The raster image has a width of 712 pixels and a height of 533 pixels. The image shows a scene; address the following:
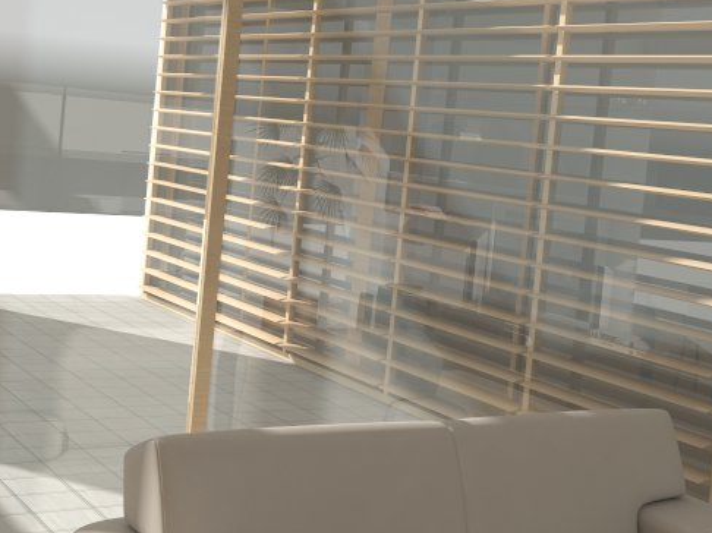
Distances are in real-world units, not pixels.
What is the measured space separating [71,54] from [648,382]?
2652mm

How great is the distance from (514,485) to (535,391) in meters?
1.16

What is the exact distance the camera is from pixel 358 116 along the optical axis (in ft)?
14.4

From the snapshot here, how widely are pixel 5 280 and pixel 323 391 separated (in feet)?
3.73

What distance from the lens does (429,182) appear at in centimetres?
457

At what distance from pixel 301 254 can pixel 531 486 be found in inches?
43.7

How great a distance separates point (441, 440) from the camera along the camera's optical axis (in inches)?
147

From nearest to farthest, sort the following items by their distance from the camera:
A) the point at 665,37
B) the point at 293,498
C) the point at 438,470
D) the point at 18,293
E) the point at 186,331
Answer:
the point at 293,498
the point at 438,470
the point at 18,293
the point at 186,331
the point at 665,37

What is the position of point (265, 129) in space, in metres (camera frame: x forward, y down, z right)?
(4.23, -0.45, -0.29)

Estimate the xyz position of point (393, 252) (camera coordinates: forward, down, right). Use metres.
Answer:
(4.54, -0.05, 0.13)

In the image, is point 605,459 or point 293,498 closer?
point 293,498

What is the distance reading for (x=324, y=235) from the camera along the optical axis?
4.39 m

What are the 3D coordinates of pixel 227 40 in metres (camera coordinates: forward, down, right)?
(4.12, -0.72, -0.40)

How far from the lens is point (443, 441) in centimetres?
374

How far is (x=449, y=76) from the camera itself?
4.55m

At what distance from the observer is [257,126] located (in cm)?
422

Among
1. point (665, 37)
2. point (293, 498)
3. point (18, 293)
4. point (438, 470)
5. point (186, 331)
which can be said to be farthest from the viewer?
point (665, 37)

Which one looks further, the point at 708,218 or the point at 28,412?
the point at 708,218

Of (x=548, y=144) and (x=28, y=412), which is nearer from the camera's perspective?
(x=28, y=412)

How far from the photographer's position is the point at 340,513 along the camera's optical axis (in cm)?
351

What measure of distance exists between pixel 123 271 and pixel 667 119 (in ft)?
7.46

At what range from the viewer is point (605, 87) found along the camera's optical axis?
4.91 m

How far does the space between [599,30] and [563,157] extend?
511mm
